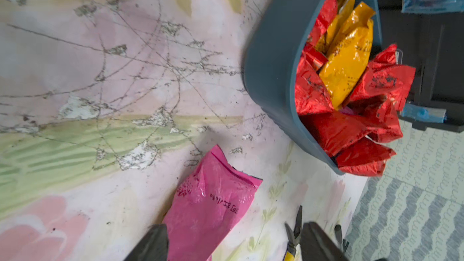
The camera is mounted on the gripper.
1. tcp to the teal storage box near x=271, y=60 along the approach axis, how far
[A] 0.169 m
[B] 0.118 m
[B]
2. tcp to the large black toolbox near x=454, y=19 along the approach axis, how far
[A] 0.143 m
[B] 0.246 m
[B]
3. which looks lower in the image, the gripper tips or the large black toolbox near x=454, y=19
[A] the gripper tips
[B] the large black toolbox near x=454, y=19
[A]
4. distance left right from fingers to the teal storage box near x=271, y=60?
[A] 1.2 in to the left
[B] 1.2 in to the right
[B]
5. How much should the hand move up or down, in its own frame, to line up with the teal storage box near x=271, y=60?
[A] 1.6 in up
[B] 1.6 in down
[A]
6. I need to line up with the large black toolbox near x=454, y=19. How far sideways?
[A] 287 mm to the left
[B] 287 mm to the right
[B]
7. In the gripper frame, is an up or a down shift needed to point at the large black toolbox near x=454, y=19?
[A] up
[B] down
[A]
